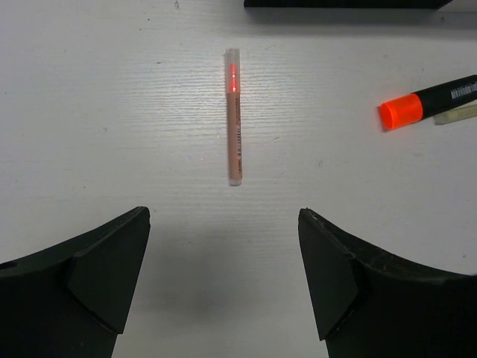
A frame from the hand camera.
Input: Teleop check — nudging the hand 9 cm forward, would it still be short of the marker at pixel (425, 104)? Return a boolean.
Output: True
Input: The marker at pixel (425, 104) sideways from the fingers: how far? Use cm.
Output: Close to 18.3 cm right.
